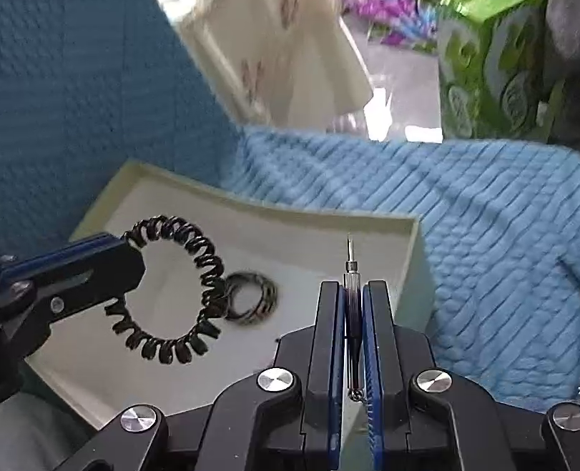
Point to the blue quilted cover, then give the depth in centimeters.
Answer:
(494, 219), 31.9 centimeters

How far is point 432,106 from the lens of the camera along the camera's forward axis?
97.9 cm

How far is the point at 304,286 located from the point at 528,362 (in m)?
0.162

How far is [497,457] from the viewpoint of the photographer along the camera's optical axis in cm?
5.6

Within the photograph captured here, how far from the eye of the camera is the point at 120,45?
1.074ft

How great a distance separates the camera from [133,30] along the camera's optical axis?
1.099ft

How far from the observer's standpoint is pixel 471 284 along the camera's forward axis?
0.302 metres

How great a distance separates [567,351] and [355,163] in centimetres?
25.1

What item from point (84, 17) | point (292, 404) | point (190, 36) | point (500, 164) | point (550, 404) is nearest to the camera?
point (292, 404)

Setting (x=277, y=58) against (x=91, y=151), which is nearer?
(x=91, y=151)

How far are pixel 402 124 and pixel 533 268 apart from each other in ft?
2.504

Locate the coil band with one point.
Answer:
[215, 284]

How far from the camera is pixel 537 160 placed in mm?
332

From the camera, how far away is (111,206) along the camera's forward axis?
33.7 cm

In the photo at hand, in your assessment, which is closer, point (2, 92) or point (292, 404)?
point (292, 404)

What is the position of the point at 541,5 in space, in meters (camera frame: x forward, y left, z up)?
(0.579, -0.421, 0.385)

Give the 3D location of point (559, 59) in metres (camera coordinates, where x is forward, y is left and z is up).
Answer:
(0.600, -0.456, 0.293)

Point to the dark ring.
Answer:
[251,294]

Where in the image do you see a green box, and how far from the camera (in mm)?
(494, 62), 633 mm

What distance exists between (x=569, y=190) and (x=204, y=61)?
0.403 metres

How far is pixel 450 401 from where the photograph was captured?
0.071 meters
